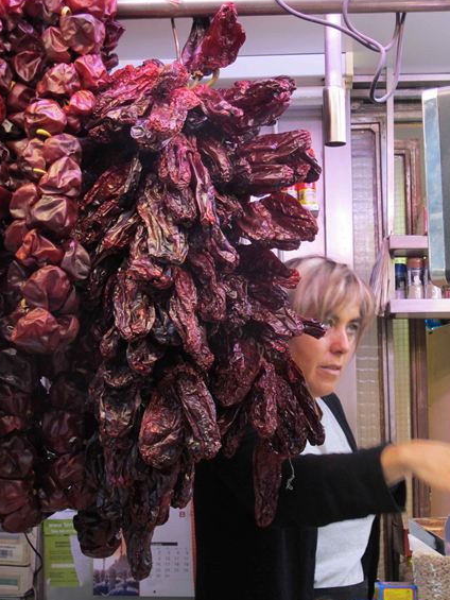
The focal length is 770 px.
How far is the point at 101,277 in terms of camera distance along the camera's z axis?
76 cm

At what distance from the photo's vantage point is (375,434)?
7.03ft

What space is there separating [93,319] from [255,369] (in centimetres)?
17

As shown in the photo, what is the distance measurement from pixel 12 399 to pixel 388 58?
1.66 meters

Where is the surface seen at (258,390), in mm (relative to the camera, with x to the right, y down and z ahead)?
(35, 94, 797)

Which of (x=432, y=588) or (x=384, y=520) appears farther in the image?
(x=384, y=520)

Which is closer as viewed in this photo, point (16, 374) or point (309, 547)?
point (16, 374)

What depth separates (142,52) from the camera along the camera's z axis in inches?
74.9

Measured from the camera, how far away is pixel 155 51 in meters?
2.00

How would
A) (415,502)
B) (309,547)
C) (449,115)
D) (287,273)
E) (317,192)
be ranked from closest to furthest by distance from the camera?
(449,115), (287,273), (309,547), (415,502), (317,192)

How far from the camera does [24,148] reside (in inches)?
29.1

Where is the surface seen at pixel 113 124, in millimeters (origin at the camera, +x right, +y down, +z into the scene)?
(-107, -167, 738)

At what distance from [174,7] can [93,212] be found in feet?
0.83

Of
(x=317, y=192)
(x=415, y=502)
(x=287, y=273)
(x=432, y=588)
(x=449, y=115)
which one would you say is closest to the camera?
(x=449, y=115)

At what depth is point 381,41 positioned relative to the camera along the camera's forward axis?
2.12 metres

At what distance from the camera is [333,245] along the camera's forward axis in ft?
6.84

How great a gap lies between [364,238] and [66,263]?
1.60m

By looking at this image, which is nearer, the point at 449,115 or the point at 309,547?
the point at 449,115

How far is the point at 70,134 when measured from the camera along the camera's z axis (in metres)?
0.76

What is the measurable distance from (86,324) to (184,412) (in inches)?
5.7

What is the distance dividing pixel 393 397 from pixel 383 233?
0.47 meters

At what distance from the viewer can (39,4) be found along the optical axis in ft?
2.59

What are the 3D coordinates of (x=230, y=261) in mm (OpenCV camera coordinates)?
(6, -36, 725)
